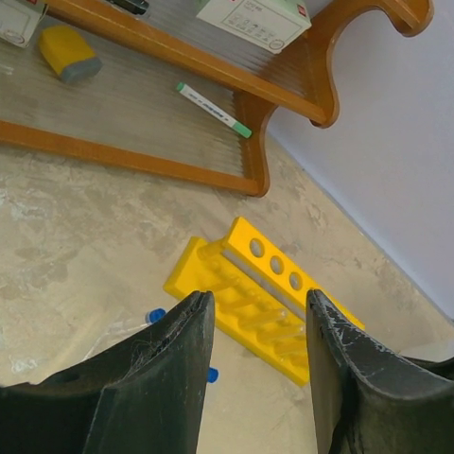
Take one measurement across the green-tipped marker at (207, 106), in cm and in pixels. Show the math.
Physical size ≈ 12.0 cm
Endpoints: (177, 85), (250, 136)
Size in the image = √((250 − 177)² + (136 − 85)²) = 89 px
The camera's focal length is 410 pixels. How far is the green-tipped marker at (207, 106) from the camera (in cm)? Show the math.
Depth = focal length × physical size ÷ size in the image = 410 × 12.0 ÷ 89 = 55.3 cm
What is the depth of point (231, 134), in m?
0.59
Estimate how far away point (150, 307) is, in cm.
43.0
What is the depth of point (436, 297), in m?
0.91
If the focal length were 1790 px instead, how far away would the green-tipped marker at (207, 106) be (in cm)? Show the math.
Depth = focal length × physical size ÷ size in the image = 1790 × 12.0 ÷ 89 = 241.3 cm
